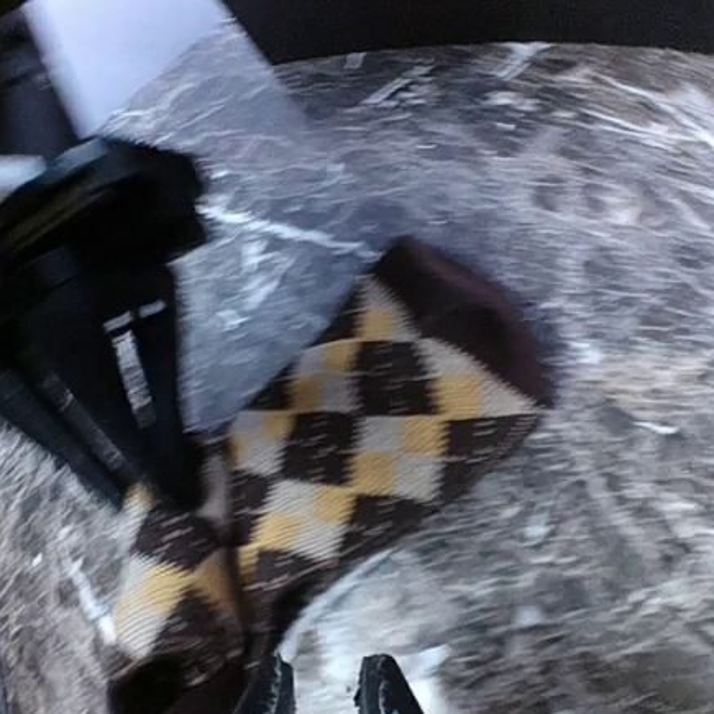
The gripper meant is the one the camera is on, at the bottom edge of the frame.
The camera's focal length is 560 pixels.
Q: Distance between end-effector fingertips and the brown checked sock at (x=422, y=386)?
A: Close to 0.086 metres.
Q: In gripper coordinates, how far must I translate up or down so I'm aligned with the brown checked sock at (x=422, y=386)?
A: The gripper should go 0.023 metres up.
